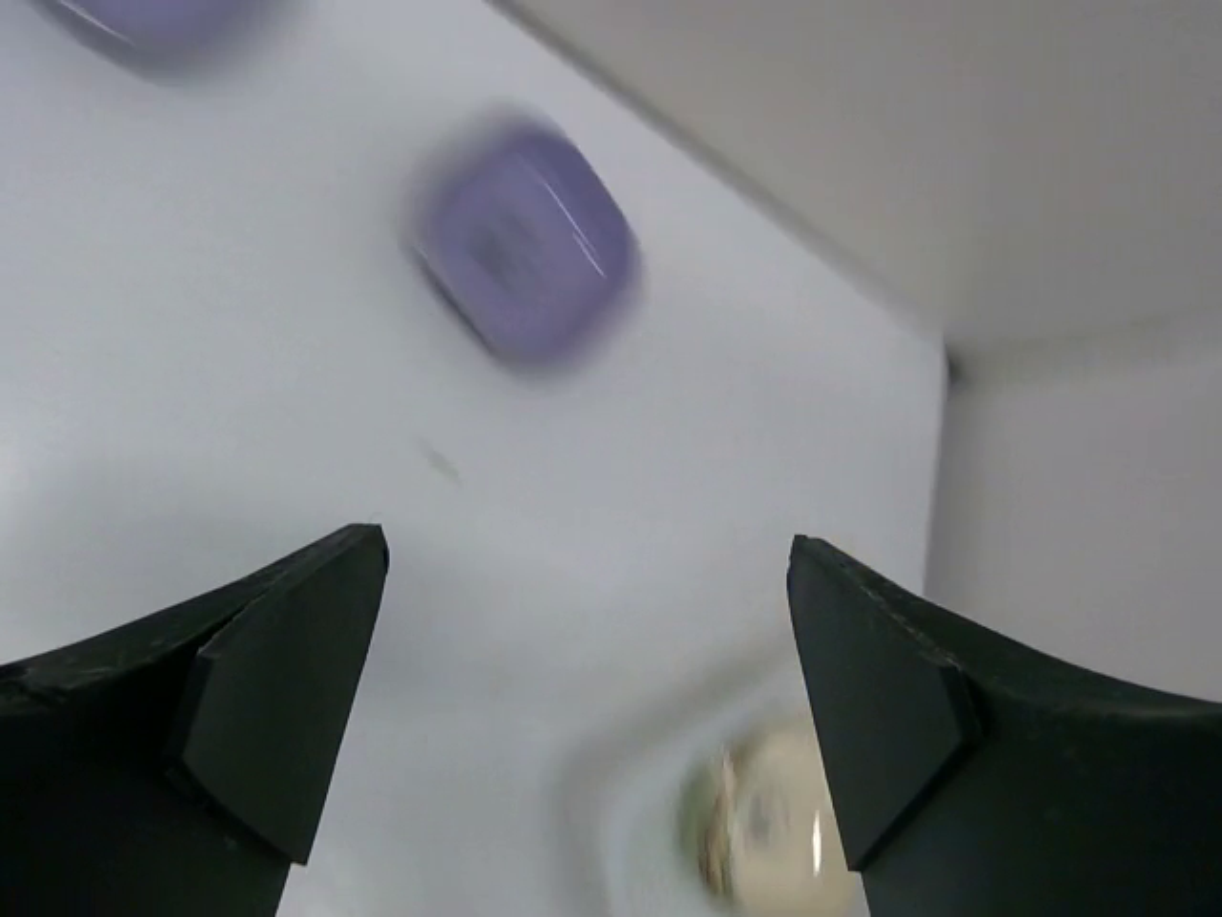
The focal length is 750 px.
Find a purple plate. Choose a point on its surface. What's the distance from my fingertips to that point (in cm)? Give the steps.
Where the fingertips would meet: at (580, 549), depth ≈ 14.9 cm
Purple plate: at (527, 247), depth ≈ 49.9 cm
Forward = object depth − fingertip depth = 49.9 − 14.9 = 35.0 cm
Right of the fingertips ≈ -4.9 cm
Down from the fingertips ≈ -16.2 cm
Straight-line distance = √(forward² + right² + down²) = √(35.0² + (-4.9)² + (-16.2)²) = 38.9 cm
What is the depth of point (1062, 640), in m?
0.737
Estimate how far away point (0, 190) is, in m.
0.335
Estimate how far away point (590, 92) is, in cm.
54.7
